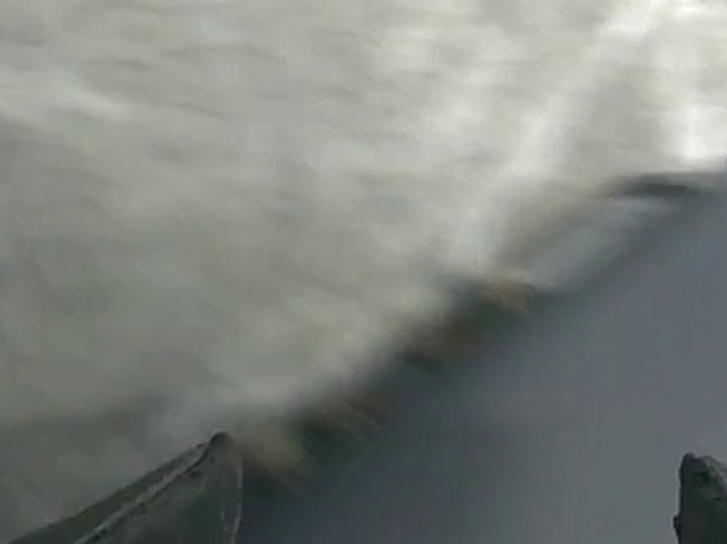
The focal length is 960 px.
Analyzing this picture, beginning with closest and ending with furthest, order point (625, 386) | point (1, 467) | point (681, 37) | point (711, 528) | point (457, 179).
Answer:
point (711, 528)
point (1, 467)
point (625, 386)
point (457, 179)
point (681, 37)

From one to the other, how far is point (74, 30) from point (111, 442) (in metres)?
0.078

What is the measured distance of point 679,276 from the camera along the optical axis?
22.3cm

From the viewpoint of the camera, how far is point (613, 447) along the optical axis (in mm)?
210

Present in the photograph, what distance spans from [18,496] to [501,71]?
0.501 ft

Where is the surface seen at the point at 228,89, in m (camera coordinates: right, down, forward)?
(-0.027, -0.037, 0.207)

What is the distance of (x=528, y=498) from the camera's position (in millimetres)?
194

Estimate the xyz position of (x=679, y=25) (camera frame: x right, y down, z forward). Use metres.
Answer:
(0.099, -0.077, 0.294)

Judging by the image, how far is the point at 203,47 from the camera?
204 millimetres

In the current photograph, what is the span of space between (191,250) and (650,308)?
10.3cm

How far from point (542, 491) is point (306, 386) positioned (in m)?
0.058

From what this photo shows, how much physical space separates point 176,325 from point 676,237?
11.6 centimetres

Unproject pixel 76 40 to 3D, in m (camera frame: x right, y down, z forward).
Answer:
(-0.052, -0.042, 0.190)

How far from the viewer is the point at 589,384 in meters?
0.205

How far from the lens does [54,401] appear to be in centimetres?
18.6

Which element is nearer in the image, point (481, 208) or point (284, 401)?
point (284, 401)

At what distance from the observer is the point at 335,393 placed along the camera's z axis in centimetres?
22.0

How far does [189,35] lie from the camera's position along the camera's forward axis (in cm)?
20.2

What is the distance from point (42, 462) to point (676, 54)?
0.714 feet

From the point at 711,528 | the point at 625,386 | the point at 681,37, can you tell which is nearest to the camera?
the point at 711,528

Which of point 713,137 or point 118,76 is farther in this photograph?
point 713,137

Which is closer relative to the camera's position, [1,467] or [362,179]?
[1,467]

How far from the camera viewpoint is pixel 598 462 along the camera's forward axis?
20.6 cm
